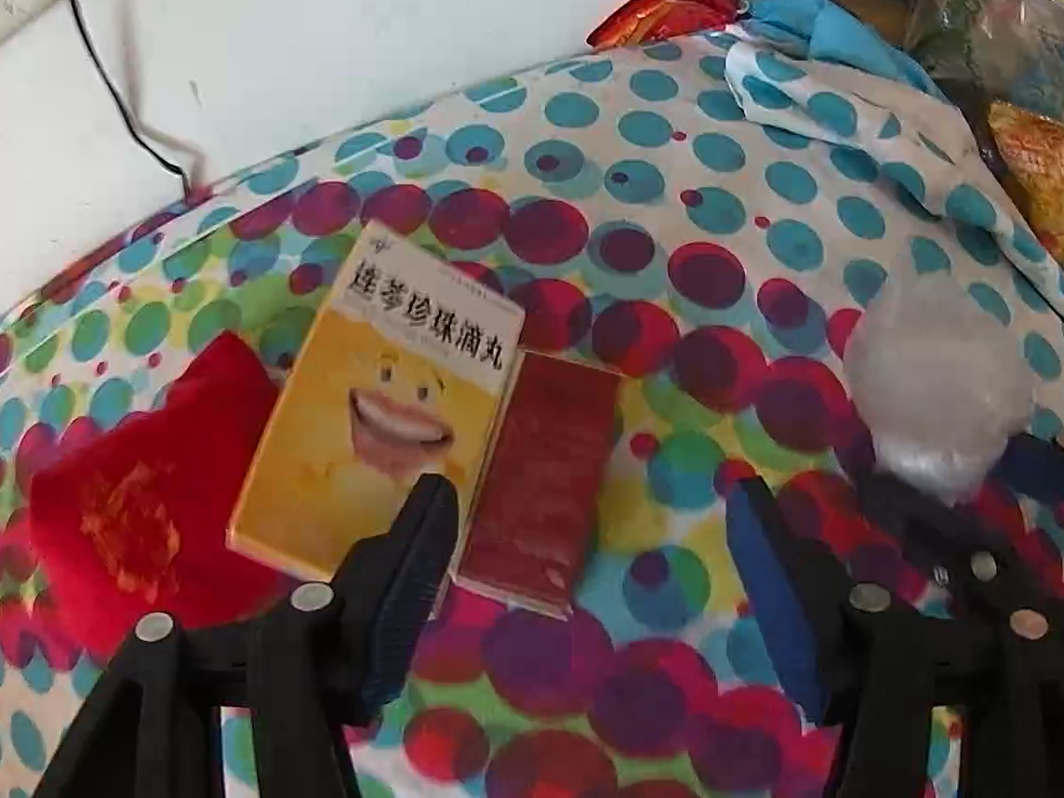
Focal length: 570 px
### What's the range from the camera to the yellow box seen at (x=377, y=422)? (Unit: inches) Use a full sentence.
The estimated depth of the yellow box seen at (x=377, y=422) from the camera is 4.8in.

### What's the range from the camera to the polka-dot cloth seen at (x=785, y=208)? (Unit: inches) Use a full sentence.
The estimated depth of the polka-dot cloth seen at (x=785, y=208) from the camera is 8.6in.

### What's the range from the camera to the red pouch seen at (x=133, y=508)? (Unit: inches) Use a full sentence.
The estimated depth of the red pouch seen at (x=133, y=508) from the camera is 3.9in.

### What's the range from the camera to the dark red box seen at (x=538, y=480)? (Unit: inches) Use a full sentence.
The estimated depth of the dark red box seen at (x=538, y=480) from the camera is 5.1in.

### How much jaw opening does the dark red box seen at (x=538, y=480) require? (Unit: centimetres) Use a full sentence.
Measured across, the dark red box seen at (x=538, y=480) comes to 2.7cm.

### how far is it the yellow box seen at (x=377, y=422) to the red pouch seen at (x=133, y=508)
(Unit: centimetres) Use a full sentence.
The actual distance between the yellow box seen at (x=377, y=422) and the red pouch seen at (x=133, y=508) is close to 6.9cm.

